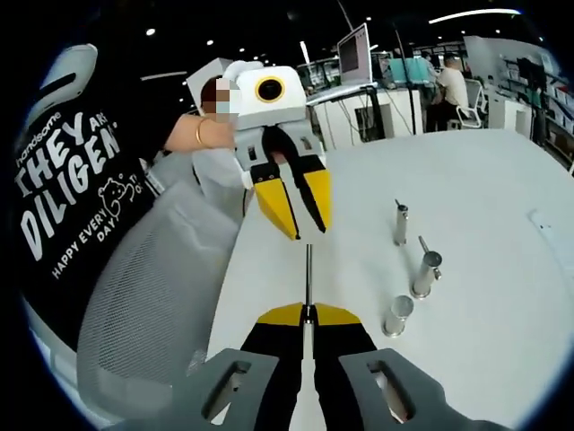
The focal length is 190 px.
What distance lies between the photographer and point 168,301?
0.223 meters

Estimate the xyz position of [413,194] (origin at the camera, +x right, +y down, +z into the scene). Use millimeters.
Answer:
(208, -46, 300)

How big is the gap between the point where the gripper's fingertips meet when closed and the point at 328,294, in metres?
0.101

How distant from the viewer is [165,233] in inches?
10.50

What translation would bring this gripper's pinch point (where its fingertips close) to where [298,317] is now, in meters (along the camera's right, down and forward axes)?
(-0.005, -0.011, -0.035)

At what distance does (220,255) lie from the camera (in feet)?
1.094

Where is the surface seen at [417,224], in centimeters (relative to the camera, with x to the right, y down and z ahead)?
(18.0, 0.7, 25.0)

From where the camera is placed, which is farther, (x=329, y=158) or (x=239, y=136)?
(x=329, y=158)

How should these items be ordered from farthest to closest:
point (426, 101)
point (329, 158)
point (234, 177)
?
point (426, 101) > point (234, 177) > point (329, 158)

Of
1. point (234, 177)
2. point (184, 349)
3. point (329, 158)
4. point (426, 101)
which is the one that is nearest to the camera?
point (184, 349)

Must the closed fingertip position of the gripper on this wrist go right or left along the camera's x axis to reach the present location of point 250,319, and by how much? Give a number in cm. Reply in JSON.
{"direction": "left", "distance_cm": 6.7}

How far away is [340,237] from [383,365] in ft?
0.790

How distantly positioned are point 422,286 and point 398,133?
211.7 centimetres

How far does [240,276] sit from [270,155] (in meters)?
0.196

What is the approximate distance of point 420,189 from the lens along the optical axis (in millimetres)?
306

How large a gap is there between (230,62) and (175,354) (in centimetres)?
495.9

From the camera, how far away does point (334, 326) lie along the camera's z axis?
0.251 feet

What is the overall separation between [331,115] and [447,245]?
1833mm

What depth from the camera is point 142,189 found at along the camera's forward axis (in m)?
0.253

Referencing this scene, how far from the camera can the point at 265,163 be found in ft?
0.494

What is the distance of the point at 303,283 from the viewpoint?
241mm

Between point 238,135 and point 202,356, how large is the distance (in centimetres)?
33.3

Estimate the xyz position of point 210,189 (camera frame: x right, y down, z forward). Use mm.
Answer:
(-411, -141, 808)

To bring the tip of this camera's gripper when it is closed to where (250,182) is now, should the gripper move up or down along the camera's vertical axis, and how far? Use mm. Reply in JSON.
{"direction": "up", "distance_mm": 91}

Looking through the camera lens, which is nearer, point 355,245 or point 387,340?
point 387,340

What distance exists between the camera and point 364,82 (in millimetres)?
509
